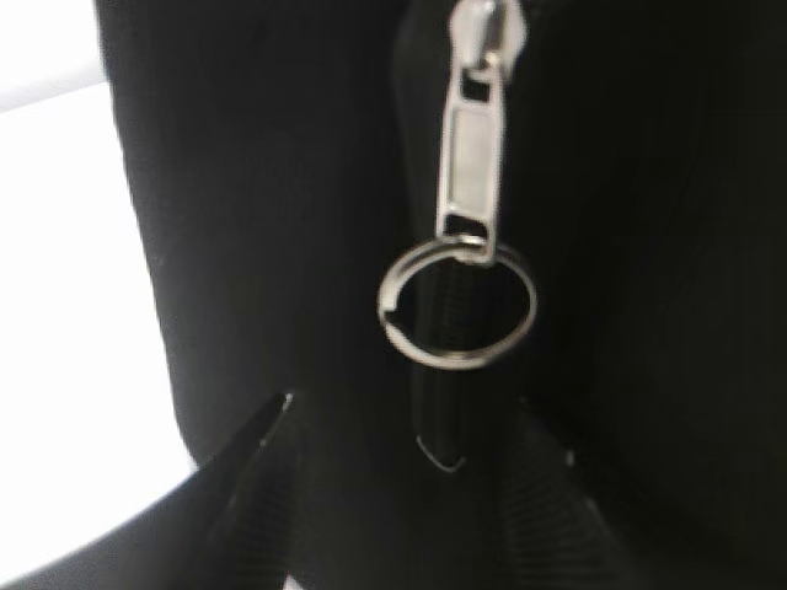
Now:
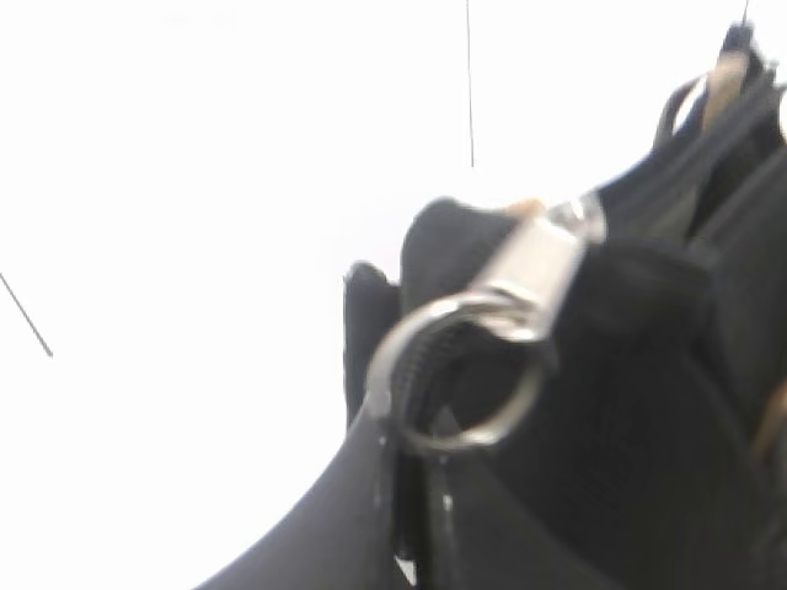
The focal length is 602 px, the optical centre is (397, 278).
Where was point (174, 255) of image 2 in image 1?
out of view
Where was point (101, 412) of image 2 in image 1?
out of view
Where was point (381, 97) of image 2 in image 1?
out of view
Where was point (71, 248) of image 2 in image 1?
out of view
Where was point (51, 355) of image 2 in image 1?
out of view
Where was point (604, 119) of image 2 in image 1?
out of view
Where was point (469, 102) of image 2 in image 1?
out of view
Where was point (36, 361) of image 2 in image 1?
out of view
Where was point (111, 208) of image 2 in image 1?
out of view
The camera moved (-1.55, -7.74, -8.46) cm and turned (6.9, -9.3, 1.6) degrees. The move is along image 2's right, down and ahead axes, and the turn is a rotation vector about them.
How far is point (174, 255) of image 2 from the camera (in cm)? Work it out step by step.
In image 1: out of view, so can't triangulate
Depth ≈ 46.8 cm
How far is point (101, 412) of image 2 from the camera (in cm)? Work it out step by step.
In image 1: out of view, so can't triangulate
Depth ≈ 38.3 cm
